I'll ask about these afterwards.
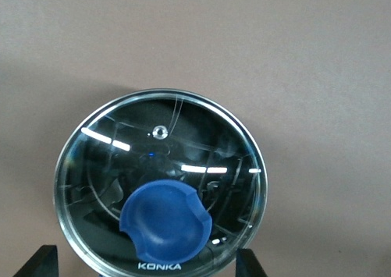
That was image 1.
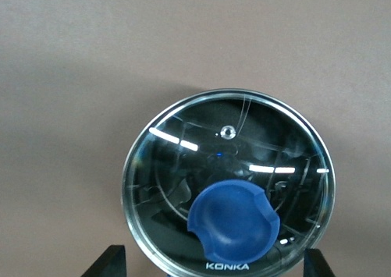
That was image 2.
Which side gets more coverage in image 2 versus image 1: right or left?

left

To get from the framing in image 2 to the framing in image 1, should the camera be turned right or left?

right

